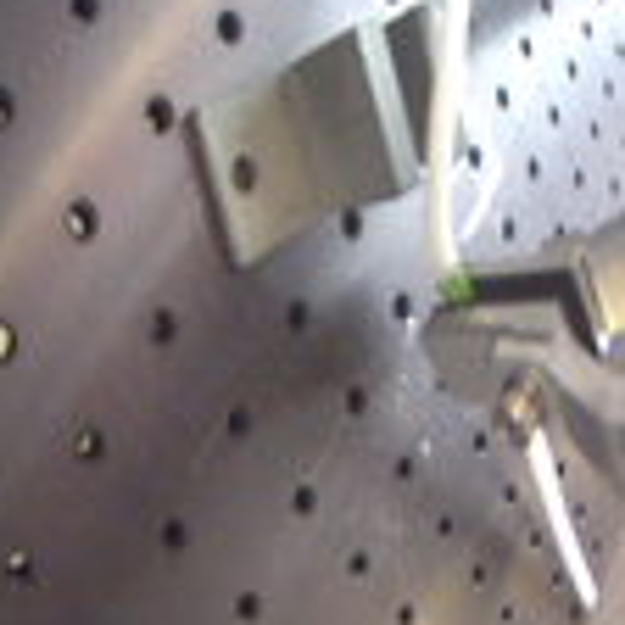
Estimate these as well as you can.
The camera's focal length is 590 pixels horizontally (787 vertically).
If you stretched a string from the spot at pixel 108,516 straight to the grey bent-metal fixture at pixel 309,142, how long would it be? 3.1 inches.
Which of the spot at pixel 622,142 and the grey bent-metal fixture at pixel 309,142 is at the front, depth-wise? The grey bent-metal fixture at pixel 309,142.
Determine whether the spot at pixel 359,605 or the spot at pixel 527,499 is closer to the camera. The spot at pixel 359,605.
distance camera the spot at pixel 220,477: 5.1 inches.
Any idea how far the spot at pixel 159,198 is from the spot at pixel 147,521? 2.0 inches.
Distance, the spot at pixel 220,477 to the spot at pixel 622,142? 8.7 inches.
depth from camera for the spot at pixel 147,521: 4.7 inches.
